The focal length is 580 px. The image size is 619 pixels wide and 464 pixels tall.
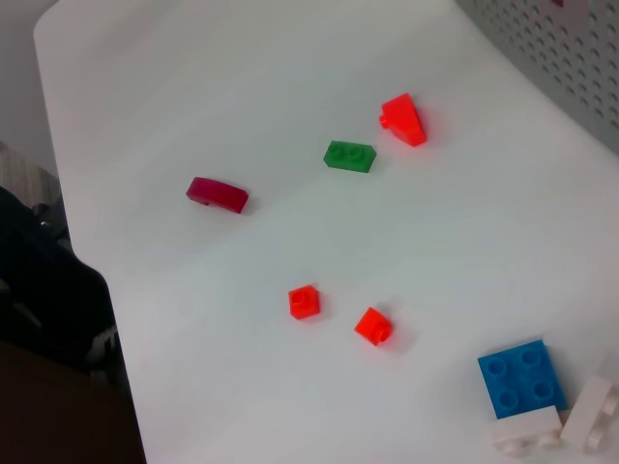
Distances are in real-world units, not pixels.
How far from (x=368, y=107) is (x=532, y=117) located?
0.110 meters

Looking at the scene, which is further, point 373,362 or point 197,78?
point 197,78

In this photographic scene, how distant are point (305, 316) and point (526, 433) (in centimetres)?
13.7

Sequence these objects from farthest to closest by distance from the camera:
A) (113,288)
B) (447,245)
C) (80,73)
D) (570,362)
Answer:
1. (80,73)
2. (113,288)
3. (447,245)
4. (570,362)

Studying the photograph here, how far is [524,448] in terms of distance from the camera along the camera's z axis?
26.1 centimetres

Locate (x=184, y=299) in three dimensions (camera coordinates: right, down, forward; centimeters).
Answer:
(-8.9, 4.4, 40.0)

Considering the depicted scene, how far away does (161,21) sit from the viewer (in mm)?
582

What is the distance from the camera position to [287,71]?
0.463 m

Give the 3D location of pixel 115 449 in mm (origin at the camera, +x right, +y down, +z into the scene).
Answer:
(-380, 409, 1127)

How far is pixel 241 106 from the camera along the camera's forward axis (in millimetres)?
469

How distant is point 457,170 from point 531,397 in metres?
0.141

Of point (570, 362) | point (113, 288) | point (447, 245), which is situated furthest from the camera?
point (113, 288)

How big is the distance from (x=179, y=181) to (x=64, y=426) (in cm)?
77.7

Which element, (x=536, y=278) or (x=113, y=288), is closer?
(x=536, y=278)

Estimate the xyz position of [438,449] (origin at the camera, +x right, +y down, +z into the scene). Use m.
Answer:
(0.059, 0.102, 0.281)

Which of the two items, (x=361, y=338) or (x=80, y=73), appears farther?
(x=80, y=73)

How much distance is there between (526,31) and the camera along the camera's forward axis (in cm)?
30.1

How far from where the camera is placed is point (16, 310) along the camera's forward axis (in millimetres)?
1319

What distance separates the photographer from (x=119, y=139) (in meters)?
0.522

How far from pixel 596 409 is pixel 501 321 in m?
0.063

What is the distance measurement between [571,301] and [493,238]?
0.052 m

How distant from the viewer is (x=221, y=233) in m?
0.413

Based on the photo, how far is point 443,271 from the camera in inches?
12.74
